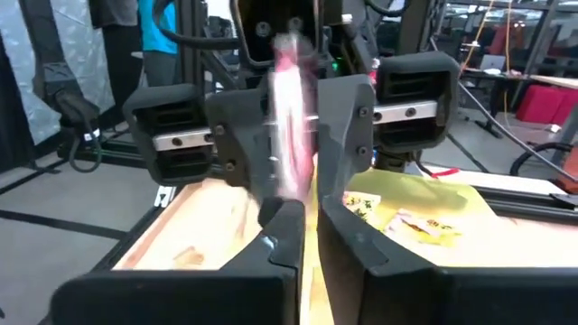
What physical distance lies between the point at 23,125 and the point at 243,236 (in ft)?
8.86

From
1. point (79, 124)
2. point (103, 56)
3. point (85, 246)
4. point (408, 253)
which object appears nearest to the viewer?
point (408, 253)

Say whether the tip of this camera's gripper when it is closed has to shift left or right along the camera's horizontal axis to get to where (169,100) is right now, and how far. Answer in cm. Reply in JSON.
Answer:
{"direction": "left", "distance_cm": 7.7}

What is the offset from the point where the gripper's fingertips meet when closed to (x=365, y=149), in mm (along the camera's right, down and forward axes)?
(34, -25, 58)

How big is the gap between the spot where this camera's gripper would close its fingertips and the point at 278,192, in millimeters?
18

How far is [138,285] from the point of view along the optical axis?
3.5cm

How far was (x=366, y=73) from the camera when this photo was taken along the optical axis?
0.903 ft

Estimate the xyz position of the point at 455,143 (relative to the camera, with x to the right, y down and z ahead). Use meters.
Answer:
(1.957, -0.195, 3.397)

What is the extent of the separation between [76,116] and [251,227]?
419mm

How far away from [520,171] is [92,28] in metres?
4.16

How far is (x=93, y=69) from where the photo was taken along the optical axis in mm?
2688

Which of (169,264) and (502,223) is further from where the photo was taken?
(502,223)

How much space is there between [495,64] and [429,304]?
15.809 ft

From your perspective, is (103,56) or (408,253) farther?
(103,56)

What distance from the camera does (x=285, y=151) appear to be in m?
0.13

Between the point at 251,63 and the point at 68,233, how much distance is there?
6.296ft

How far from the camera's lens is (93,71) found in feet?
8.84

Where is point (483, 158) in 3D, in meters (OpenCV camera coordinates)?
(2.059, -0.024, 3.057)

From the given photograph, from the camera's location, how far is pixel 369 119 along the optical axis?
15.9 centimetres

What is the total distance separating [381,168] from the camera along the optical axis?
0.53 m

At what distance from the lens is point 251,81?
176 mm

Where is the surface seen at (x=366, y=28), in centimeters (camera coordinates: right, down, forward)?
(7.6, -12.7, 28.2)

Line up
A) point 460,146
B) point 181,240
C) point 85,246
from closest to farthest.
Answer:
point 181,240, point 85,246, point 460,146

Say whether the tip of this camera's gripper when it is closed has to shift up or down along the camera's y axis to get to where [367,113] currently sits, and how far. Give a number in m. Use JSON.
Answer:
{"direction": "up", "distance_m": 0.044}

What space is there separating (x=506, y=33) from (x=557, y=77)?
96.3cm

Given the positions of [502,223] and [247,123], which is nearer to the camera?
[247,123]

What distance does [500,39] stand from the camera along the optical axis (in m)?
3.79
